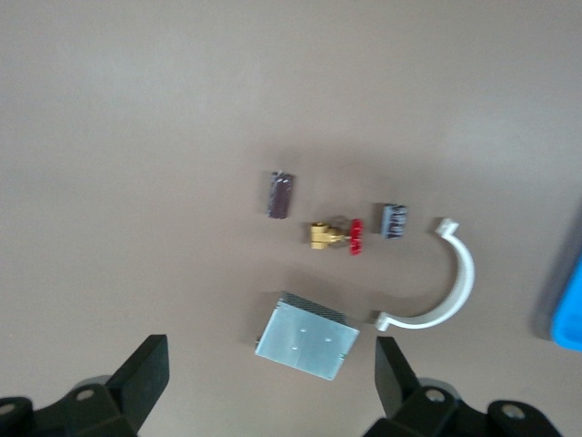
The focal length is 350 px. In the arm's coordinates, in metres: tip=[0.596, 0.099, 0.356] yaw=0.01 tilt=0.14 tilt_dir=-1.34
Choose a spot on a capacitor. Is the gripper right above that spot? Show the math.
Capacitor: pixel (281, 195)
Going straight down, the gripper lands at: (278, 212)
Gap right in the picture ~ 0.004 m
Gap up in the picture ~ 0.024 m
Picture right, in the arm's axes = (cos(yaw), sin(yaw)) = (cos(0.01), sin(0.01)) = (1.000, 0.010)
Picture up, in the arm's axes = (-sin(yaw), cos(yaw)) = (-0.010, 1.000)
Move = gap right * picture right + gap up * picture up = 0.004 * (1.000, 0.010) + 0.024 * (-0.010, 1.000) = (0.004, 0.024) m
Target = tip + move = (0.596, 0.099) + (0.004, 0.024) = (0.600, 0.123) m
Length of the move = sqrt(0.004**2 + 0.024**2) = 0.024 m
Lined up (within 0.02 m)? 0.024 >= 0.02, so no
